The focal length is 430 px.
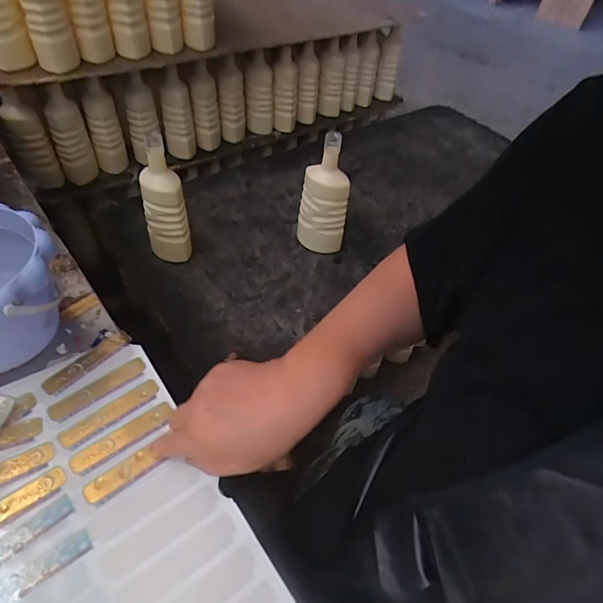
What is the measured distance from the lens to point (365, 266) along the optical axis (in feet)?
3.282

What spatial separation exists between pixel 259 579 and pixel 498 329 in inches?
12.30

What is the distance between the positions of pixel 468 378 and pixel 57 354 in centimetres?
43.1

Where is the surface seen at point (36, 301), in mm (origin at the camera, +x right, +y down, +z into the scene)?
(-233, 0, 376)

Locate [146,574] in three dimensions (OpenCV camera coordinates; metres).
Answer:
(-0.116, 0.205, 0.322)

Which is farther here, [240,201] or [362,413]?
[240,201]

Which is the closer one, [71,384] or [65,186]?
[71,384]

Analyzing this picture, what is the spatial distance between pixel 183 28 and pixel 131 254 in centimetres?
49.4

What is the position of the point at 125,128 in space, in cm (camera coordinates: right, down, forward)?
(-44.0, -43.4, 107.2)

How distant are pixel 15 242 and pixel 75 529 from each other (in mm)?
281

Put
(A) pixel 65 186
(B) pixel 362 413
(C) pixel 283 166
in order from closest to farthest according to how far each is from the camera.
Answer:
(B) pixel 362 413 < (A) pixel 65 186 < (C) pixel 283 166

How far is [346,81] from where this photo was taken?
61.46 inches

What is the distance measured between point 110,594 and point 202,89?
3.632 feet

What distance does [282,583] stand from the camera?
1.066ft

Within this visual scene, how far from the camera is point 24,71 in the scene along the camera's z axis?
32.73 inches

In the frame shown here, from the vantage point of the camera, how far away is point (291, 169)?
3.956ft

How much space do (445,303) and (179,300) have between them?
0.568 m

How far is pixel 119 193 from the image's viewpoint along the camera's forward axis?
110.8cm

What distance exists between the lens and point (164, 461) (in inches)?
14.89

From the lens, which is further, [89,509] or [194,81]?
[194,81]

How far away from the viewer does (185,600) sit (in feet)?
1.031

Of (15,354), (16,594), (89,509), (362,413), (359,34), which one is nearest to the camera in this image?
(16,594)

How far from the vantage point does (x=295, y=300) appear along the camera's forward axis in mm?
891
